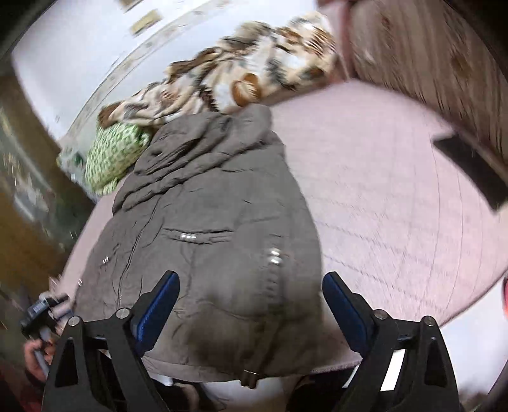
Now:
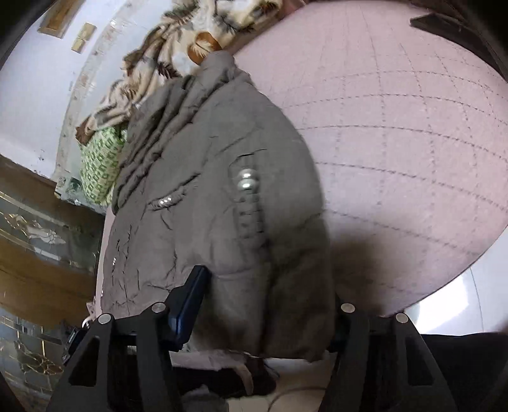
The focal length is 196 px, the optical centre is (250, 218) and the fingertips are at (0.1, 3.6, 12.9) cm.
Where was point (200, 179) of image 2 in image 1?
[231, 237]
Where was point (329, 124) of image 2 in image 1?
[337, 226]
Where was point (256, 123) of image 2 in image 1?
[287, 210]
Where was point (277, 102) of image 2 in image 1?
[302, 187]
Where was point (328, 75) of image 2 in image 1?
[350, 177]
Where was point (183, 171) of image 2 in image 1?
[213, 219]
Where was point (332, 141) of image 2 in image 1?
[335, 241]
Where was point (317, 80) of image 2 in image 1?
[339, 179]
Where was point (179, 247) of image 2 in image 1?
[197, 282]
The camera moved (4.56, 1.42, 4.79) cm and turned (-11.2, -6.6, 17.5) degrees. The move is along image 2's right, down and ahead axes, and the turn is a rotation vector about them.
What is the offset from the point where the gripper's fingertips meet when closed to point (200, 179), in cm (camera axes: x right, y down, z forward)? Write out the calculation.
In image 1: (231, 237)
Lens distortion: small
Without the rotation = (231, 237) rotated by (11.2, 6.6, -17.5) degrees = (254, 201)
Parallax in x = 254 - 200 = 54 px
Pixels from centre = 254 - 250 = 4 px
Depth = (focal length × move right - pixels from centre × move ahead) / parallax = (196 × 4.56 - 4 × 4.79) / 54 = (893.76 - 19.16) / 54 = 874.6 / 54 = 16.2 cm
Right of the camera ≈ -4.3 cm
Down from the camera ≈ -3.3 cm
From the fingertips = (right, down, depth) - fingertips = (-4.3, -3.3, 16.2) - (0.1, 3.6, 12.9) = (-4.4, -6.9, 3.3) cm
Would the fingertips close on that exact spot? no
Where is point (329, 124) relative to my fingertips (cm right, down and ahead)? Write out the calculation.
In image 1: (337, 226)
Lens distortion: too large to triangulate
Depth by eye ≈ 13.1 cm
Right of the camera ≈ 6.1 cm
Down from the camera ≈ -7.3 cm
From the fingertips = (right, down, depth) - fingertips = (6.1, -7.3, 13.1) - (0.1, 3.6, 12.9) = (6.0, -10.9, 0.2) cm
Would the fingertips close on that exact spot? no
